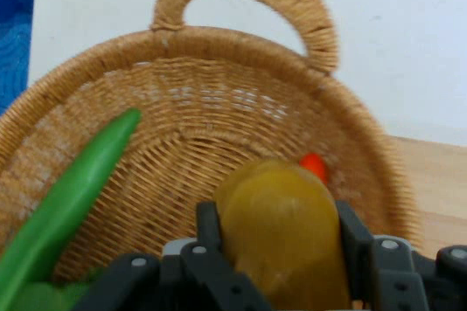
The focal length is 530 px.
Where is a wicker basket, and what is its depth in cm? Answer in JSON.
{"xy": [225, 97], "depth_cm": 35.3}
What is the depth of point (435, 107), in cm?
34.8
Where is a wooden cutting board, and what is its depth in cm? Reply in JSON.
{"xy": [436, 165], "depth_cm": 33.2}
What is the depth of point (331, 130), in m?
0.308
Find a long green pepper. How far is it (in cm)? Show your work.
Pixel: (28, 260)
Endpoints: (17, 233), (58, 258)
Size in the image = √((58 - 17)² + (258 - 233)²) = 48 px
Actual size ≈ 3.1 cm
Distance = focal length · actual size / size in the image = 530 · 3.1 / 48 = 34.2 cm
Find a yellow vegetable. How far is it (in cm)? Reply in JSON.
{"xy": [277, 210], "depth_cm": 16.8}
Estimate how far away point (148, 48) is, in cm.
31.9
